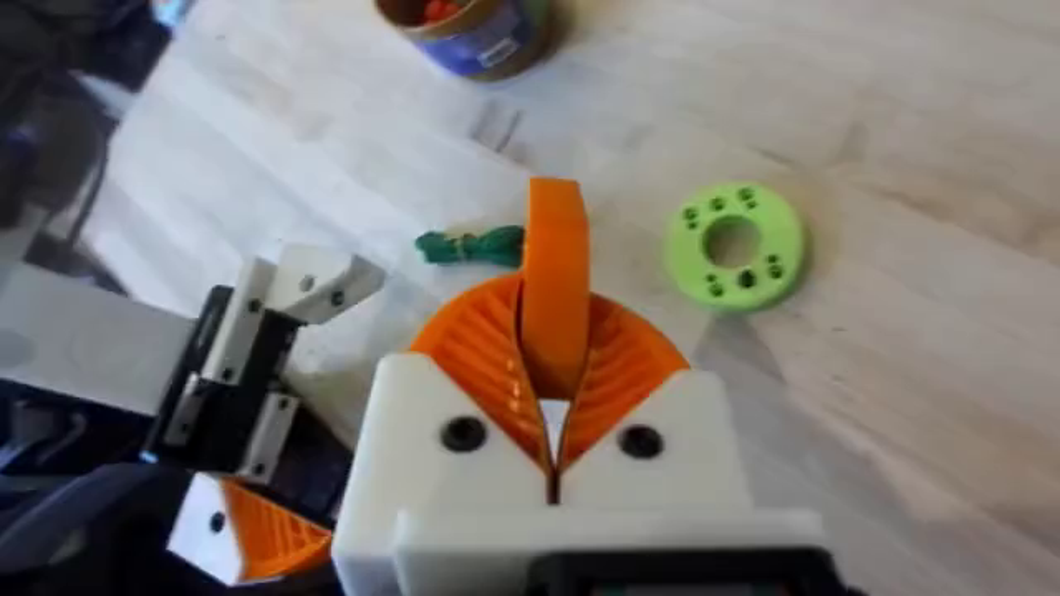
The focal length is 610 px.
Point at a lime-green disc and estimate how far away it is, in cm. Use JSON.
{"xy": [731, 287], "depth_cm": 40.0}
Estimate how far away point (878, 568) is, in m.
0.332
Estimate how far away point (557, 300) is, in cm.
15.3
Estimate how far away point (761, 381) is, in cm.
39.1
